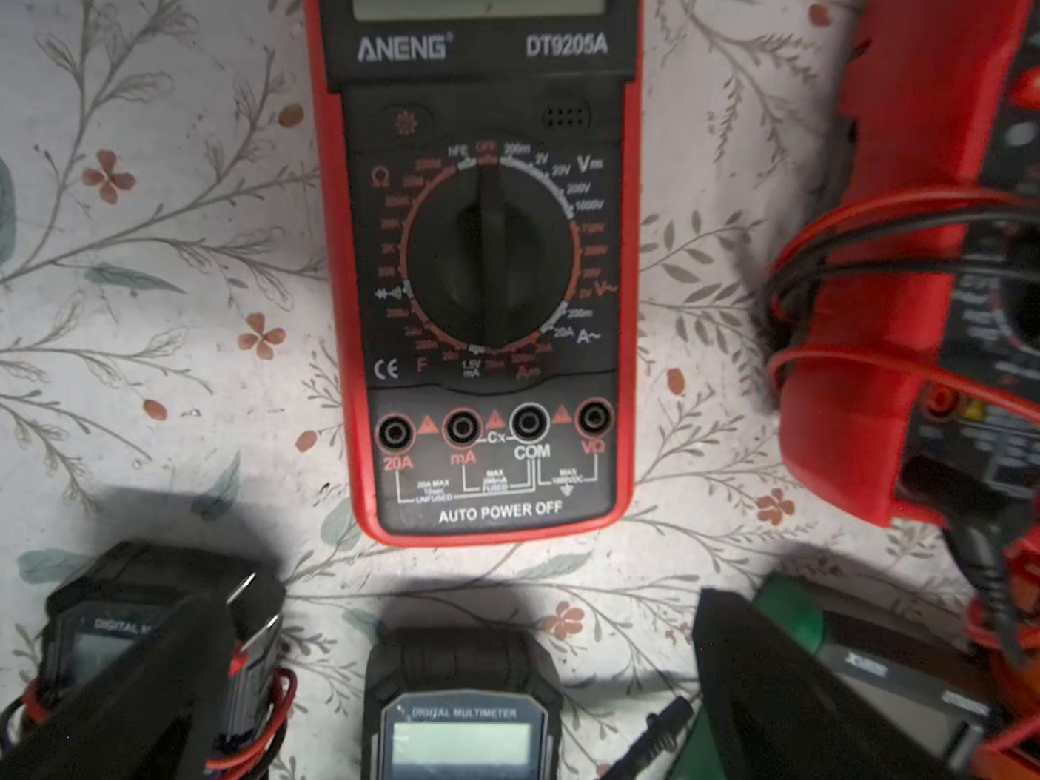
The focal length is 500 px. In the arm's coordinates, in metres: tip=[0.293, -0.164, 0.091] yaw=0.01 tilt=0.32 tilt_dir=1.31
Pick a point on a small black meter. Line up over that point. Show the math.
Small black meter: at (460, 707)
Going straight down, the gripper lands at: (439, 492)
Error right in the image ≈ 0.006 m
Error up in the image ≈ -0.068 m
Image right, in the arm's axes = (cos(yaw), sin(yaw)) = (cos(0.01), sin(0.01)) = (1.000, 0.010)
Image up, in the arm's axes = (-sin(yaw), cos(yaw)) = (-0.010, 1.000)
Move = error right · image right + error up · image up = 0.006 · (1.000, 0.010) + (-0.068) · (-0.010, 1.000) = (0.007, -0.068) m
New position = tip + move = (0.293, -0.164) + (0.007, -0.068) = (0.300, -0.232) m
Length of the move = √(0.007² + (-0.068)²) = 0.068 m
Lined up before moving (within 0.02 m)? 0.068 ≥ 0.02, so no
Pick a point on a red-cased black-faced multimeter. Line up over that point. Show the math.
Red-cased black-faced multimeter: at (484, 223)
Going straight down, the gripper lands at: (439, 492)
Error right in the image ≈ 0.012 m
Error up in the image ≈ 0.072 m
Image right, in the arm's axes = (cos(yaw), sin(yaw)) = (cos(0.01), sin(0.01)) = (1.000, 0.010)
Image up, in the arm's axes = (-sin(yaw), cos(yaw)) = (-0.010, 1.000)
Move = error right · image right + error up · image up = 0.012 · (1.000, 0.010) + 0.072 · (-0.010, 1.000) = (0.011, 0.072) m
New position = tip + move = (0.293, -0.164) + (0.011, 0.072) = (0.304, -0.092) m
Length of the move = √(0.011² + 0.072²) = 0.073 m
Lined up before moving (within 0.02 m)? 0.073 ≥ 0.02, so no
